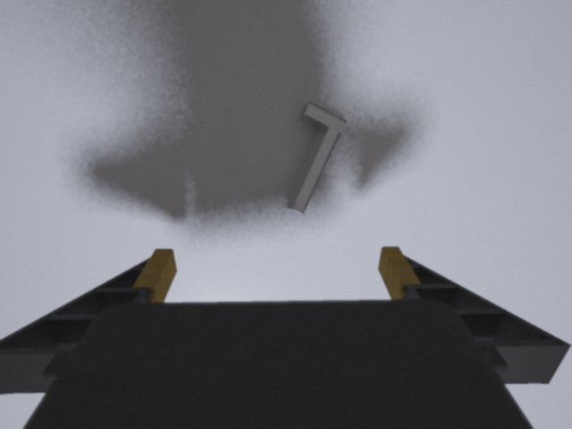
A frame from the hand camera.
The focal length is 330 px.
How far from the camera would you say the point at (406, 63) is?
A. 19.8 cm
B. 9.7 cm
C. 6.8 cm
D. 13.9 cm
Answer: D
Hey, which is nearer the camera, the point at (550, 63) or the point at (194, 139)?
A. the point at (194, 139)
B. the point at (550, 63)
Answer: A
Guess how far the point at (214, 105) is from the lens.
A. 28.1 cm
B. 18.9 cm
C. 12.7 cm
Answer: C
How far into the scene is the point at (155, 214), counting from the camera?
A. 24.8 cm
B. 47.1 cm
C. 13.0 cm
Answer: C
Tell me the distance between the camera and the point at (202, 226).
A. 19.6 cm
B. 13.4 cm
Answer: B
